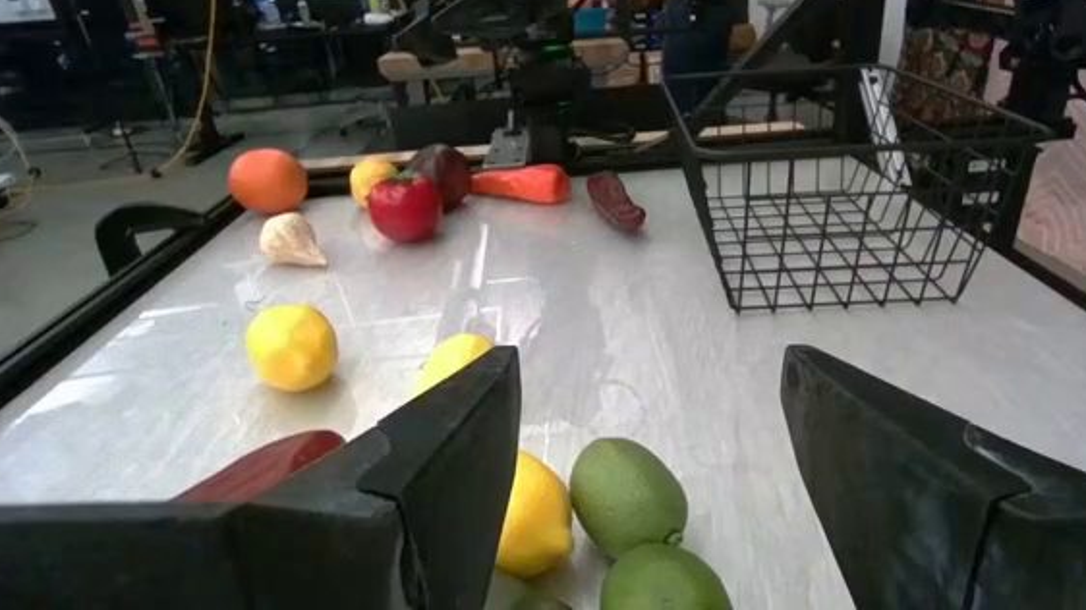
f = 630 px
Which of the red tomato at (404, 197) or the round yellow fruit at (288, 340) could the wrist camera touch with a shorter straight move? the round yellow fruit
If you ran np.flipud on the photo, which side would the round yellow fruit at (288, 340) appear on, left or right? left
